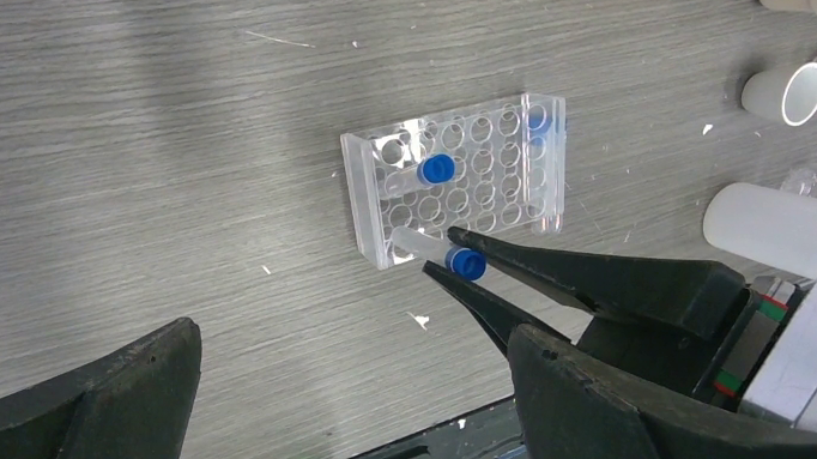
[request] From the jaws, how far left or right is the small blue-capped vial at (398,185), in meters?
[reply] Best guess: 0.025 m right.
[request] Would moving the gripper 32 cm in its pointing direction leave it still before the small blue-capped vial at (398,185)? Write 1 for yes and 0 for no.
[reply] 0
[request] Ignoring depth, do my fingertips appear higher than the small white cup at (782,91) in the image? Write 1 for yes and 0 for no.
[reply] 0.
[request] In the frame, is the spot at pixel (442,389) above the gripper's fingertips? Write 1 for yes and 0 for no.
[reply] 0.
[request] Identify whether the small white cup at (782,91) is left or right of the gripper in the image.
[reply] Right!
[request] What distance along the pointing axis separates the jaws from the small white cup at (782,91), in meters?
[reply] The small white cup at (782,91) is 0.259 m ahead.
